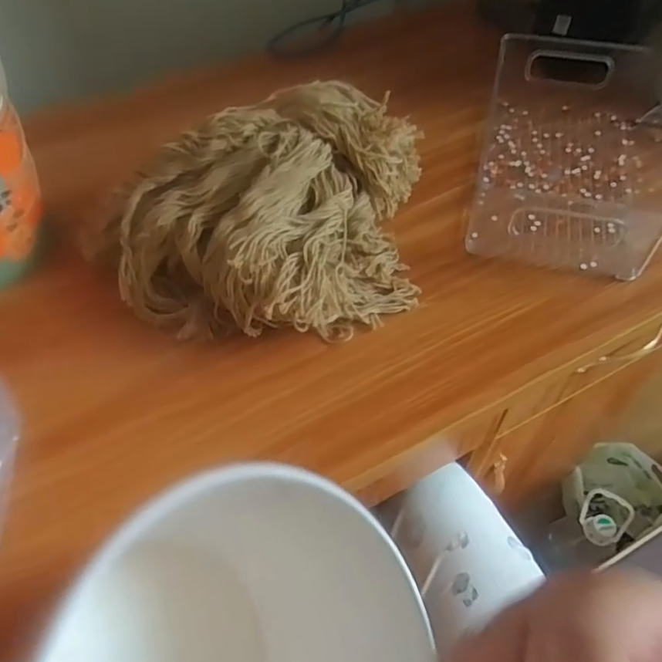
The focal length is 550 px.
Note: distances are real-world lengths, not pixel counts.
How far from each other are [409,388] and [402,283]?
0.318ft

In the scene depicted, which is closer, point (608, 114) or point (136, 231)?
point (136, 231)

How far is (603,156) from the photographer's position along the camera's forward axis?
1.838 ft

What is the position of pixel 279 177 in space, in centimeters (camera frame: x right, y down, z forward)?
(-3.8, -11.5, 41.2)

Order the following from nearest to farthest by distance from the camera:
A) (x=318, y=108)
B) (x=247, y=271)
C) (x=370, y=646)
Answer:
1. (x=370, y=646)
2. (x=247, y=271)
3. (x=318, y=108)

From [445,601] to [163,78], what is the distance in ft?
2.327

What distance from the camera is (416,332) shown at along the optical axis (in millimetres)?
439

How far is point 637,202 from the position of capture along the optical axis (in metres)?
0.519

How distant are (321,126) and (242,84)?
16.32 inches

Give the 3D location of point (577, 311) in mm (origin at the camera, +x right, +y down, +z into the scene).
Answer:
(199, -16, 446)

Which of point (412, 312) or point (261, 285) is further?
point (412, 312)

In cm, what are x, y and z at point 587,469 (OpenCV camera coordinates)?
(46.6, 25.1, 100.5)

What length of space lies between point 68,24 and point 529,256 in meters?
0.607

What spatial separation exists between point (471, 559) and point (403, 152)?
1.230 ft

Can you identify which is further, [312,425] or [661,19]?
[661,19]

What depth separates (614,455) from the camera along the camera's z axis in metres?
1.012

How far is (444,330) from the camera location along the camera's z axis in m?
0.442

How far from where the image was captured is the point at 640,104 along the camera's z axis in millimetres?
587

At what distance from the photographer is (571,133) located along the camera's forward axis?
0.581m

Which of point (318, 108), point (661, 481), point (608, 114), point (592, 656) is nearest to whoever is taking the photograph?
point (592, 656)

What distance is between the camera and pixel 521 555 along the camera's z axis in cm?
53.5

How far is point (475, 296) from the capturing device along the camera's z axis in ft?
1.522

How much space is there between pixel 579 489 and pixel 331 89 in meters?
0.815
